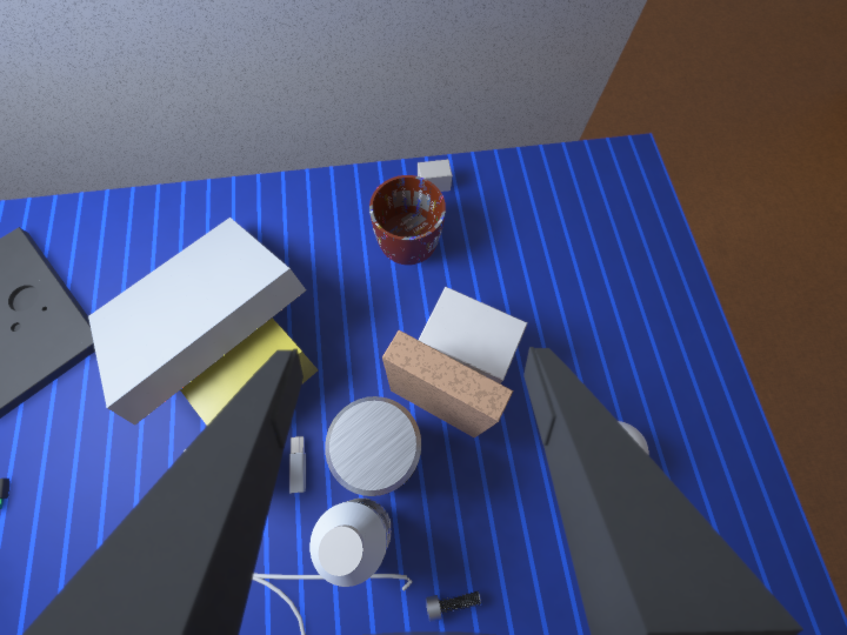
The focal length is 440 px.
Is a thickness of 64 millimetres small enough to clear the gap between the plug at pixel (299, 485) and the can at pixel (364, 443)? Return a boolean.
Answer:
false
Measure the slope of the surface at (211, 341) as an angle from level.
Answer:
59°
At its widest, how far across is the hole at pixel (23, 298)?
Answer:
31 millimetres
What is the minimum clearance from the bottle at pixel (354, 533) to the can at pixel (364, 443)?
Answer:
7 millimetres
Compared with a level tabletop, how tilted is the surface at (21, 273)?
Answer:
0°
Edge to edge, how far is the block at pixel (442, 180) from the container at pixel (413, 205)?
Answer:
26 millimetres
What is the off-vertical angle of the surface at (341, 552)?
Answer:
90°
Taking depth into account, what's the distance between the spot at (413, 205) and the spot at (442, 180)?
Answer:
48 millimetres
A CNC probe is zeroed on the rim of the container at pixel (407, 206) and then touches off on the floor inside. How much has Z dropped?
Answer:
61 millimetres
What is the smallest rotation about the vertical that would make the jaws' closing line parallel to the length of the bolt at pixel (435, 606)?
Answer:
10°
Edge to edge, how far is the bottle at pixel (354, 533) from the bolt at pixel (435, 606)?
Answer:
52 millimetres
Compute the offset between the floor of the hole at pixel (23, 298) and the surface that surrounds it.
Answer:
6 millimetres
